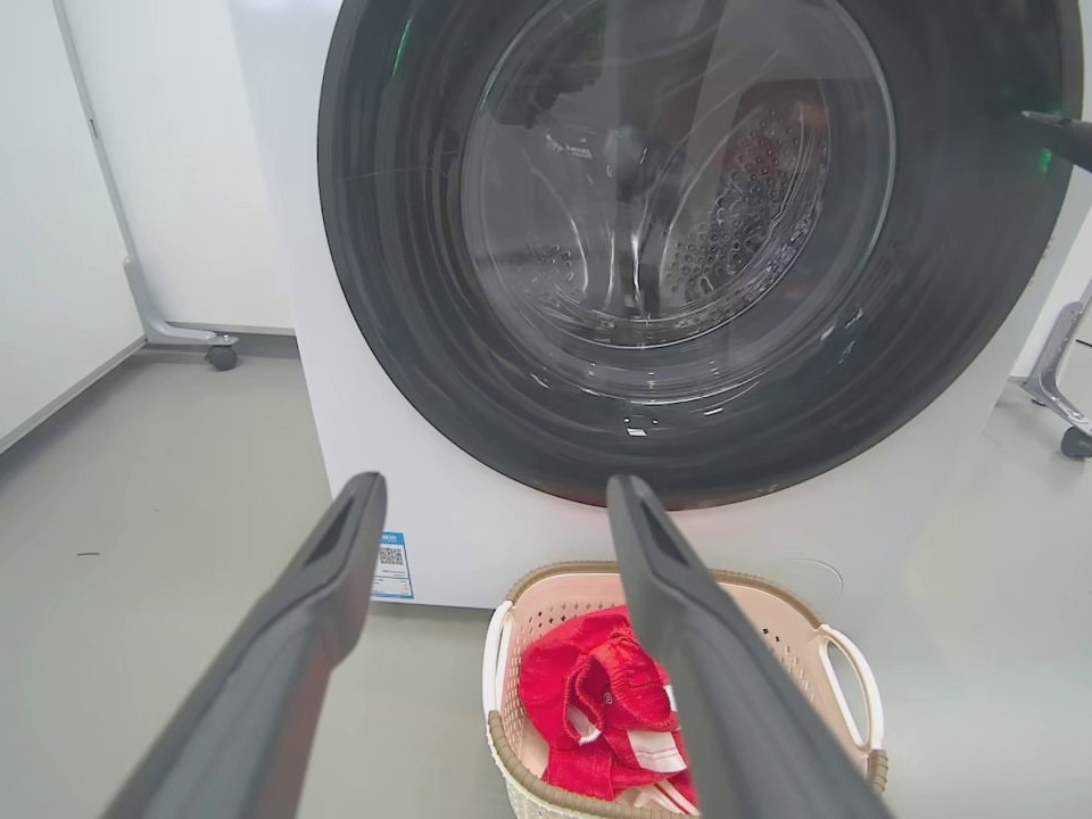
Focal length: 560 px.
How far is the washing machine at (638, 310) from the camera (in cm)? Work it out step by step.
Actual size ≈ 56.3 cm
Edges: (292, 310), (1035, 310)
Apparent size = 1035 − 292 = 743 px
Distance from the camera = focal length × actual size / apparent size = 560 × 56.3 / 743 = 42.4 cm
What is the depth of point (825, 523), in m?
0.519
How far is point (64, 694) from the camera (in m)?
0.557
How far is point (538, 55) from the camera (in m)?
0.364
